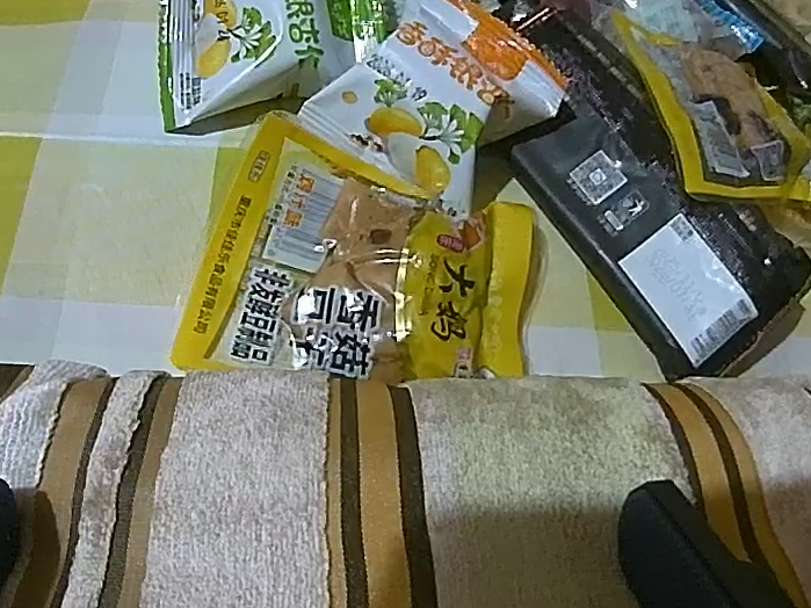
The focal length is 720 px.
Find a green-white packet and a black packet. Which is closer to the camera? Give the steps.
Green-white packet: at (237, 37), depth ≈ 21.1 cm
Black packet: at (701, 277), depth ≈ 18.3 cm
Compare the depths: 18.3 < 21.1
Answer: black packet
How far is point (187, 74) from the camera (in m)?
0.21
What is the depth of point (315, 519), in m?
0.11
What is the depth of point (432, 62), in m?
0.20
